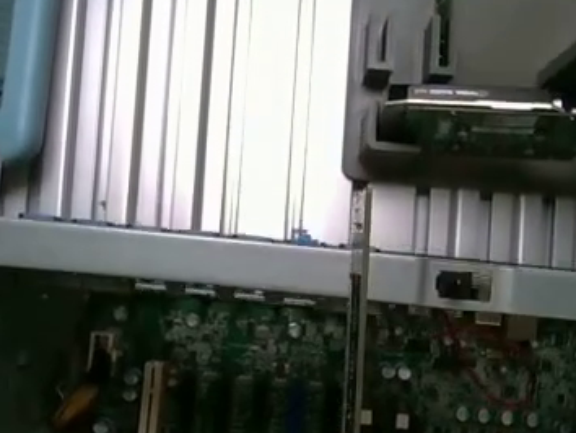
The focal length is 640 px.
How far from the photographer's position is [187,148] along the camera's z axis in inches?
15.70

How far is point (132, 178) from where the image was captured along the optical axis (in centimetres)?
39.5

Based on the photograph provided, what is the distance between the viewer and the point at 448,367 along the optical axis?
0.37m

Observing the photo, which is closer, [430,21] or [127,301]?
[127,301]

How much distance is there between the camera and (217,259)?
221mm

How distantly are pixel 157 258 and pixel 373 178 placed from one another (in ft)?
0.68

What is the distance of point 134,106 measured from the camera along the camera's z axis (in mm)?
403

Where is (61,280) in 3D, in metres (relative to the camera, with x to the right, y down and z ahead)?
(-0.093, 0.027, 0.262)

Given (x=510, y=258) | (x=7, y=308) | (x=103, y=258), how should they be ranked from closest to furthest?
(x=103, y=258) < (x=7, y=308) < (x=510, y=258)

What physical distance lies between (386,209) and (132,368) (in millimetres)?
179

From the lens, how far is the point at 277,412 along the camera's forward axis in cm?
36.2

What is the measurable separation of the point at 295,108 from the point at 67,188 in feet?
0.48

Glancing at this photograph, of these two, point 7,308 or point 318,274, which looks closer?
point 318,274

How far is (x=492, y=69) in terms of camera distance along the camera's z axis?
404 millimetres

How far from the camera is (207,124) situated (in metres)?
0.40

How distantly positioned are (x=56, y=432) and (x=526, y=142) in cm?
29.5

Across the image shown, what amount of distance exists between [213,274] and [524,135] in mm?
206

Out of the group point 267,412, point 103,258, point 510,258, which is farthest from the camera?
point 510,258

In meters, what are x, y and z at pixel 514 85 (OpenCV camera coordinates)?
(0.140, -0.080, 0.403)

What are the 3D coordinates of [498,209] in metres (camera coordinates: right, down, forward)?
(0.132, -0.004, 0.400)

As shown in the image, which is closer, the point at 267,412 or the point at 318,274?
the point at 318,274

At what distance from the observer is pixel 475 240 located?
1.299 ft

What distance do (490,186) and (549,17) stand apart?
4.40 inches
